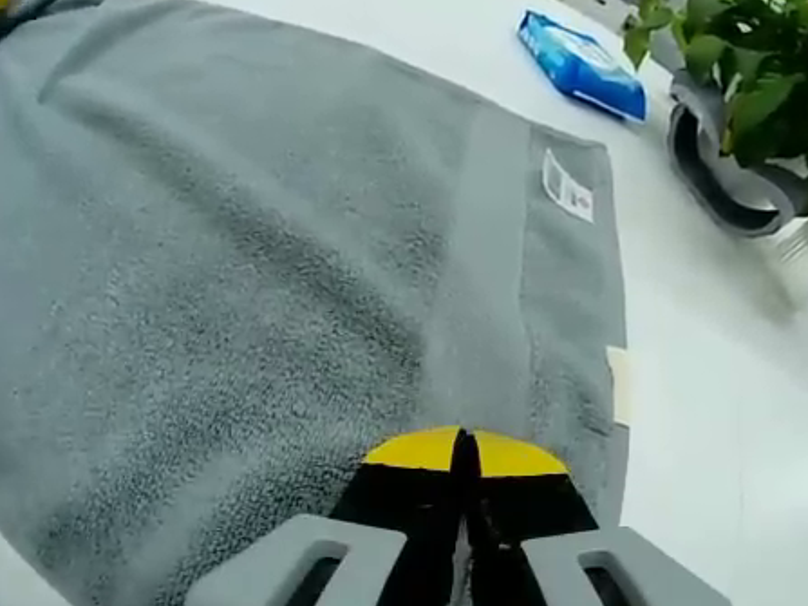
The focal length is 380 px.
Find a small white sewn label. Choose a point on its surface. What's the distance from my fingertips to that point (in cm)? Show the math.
Where the fingertips would meet: pixel (488, 405), depth ≈ 12.8 cm
Small white sewn label: pixel (575, 199), depth ≈ 21.9 cm
Ahead = object depth − fingertip depth = 21.9 − 12.8 = 9.1 cm
Right of the fingertips ≈ 6.0 cm
Down from the fingertips ≈ -8.5 cm
Total distance = √(ahead² + right² + down²) = √(9.1² + 6.0² + (-8.5)²) = 13.8 cm
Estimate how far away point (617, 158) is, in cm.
28.8
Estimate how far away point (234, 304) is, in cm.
10.8
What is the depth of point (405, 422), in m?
0.11
